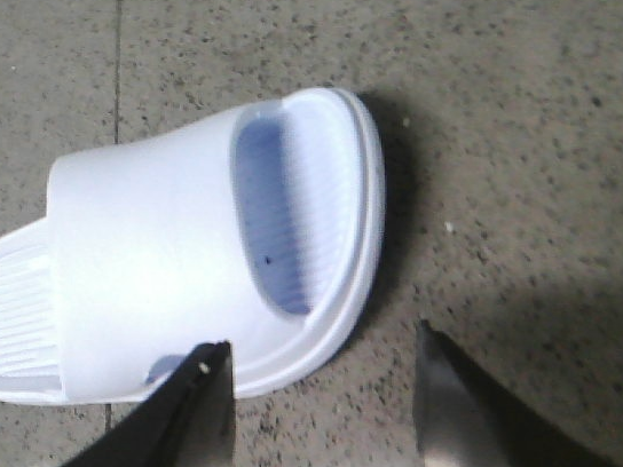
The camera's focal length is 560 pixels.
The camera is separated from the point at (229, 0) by 273 mm.
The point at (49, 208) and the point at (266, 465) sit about 121 mm from each other.
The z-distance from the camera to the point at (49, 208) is 203 mm.
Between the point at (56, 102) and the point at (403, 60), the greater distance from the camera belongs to the point at (56, 102).
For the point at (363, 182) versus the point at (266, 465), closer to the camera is the point at (363, 182).
